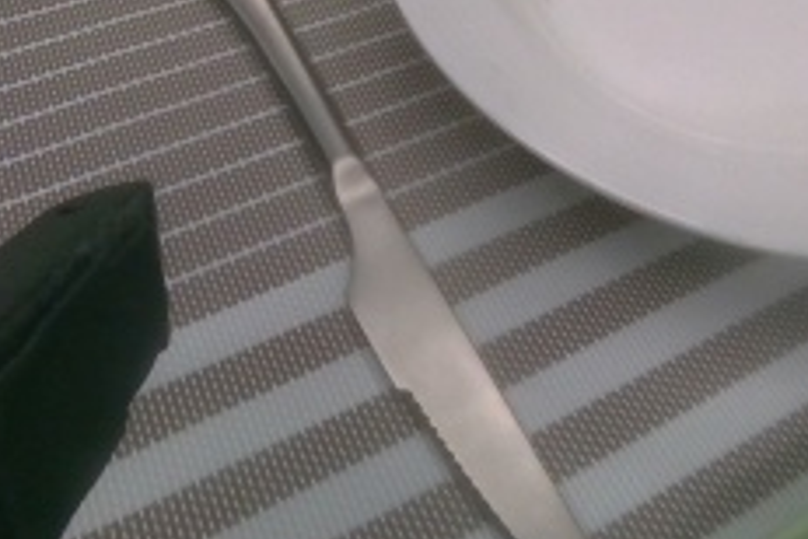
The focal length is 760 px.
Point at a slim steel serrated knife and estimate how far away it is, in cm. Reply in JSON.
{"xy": [379, 253], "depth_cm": 18.7}
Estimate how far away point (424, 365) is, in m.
0.172
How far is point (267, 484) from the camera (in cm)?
15.7
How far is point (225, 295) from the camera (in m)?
0.180
